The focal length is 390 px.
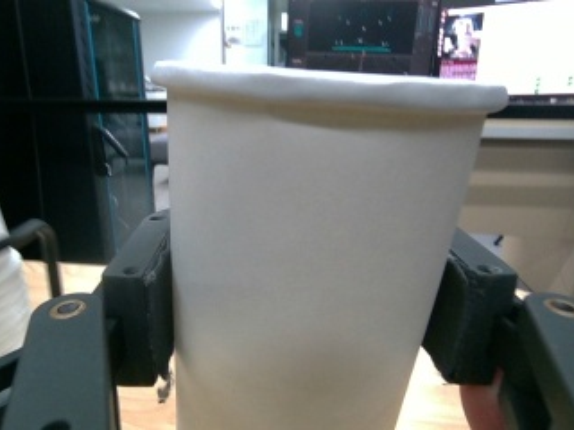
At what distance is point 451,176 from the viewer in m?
0.06

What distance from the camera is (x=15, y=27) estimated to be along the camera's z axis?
1036 millimetres

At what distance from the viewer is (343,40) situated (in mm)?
1661

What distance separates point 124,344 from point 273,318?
0.03 meters

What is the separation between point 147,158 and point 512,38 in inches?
68.38

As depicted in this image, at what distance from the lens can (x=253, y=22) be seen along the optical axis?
439.0cm

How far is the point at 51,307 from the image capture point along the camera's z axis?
0.06 meters

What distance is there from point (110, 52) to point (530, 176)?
65.09 inches

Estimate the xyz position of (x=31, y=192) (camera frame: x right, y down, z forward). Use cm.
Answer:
(-82.7, -7.3, 119.9)

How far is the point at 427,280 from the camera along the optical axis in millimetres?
70

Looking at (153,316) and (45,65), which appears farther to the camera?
(45,65)

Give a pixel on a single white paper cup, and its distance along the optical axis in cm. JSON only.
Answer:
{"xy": [311, 251], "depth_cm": 6.0}

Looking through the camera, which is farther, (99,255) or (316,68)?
(316,68)

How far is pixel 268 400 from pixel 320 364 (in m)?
0.01

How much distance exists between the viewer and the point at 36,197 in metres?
1.21

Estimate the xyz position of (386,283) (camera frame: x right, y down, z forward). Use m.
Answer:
(0.016, 0.011, 0.065)

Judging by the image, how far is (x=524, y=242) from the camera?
181.2cm
